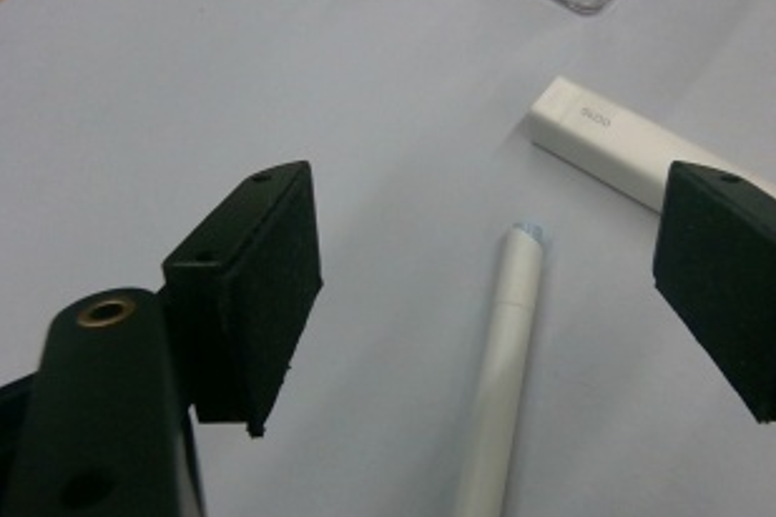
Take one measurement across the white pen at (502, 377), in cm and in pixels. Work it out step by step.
Real size ≈ 1.4 cm
Opposite edges: (479, 373), (524, 381)
Apparent size = sqrt((524 - 479)^2 + (381 - 373)^2) = 46 px
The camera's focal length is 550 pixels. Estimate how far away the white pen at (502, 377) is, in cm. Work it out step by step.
Distance from the camera = focal length * real size / apparent size = 550 * 1.4 / 46 = 16.7 cm
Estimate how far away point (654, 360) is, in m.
0.167
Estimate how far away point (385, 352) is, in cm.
17.9
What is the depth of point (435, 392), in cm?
17.2
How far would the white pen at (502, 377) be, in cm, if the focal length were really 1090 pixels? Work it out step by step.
Distance from the camera = focal length * real size / apparent size = 1090 * 1.4 / 46 = 33.2 cm
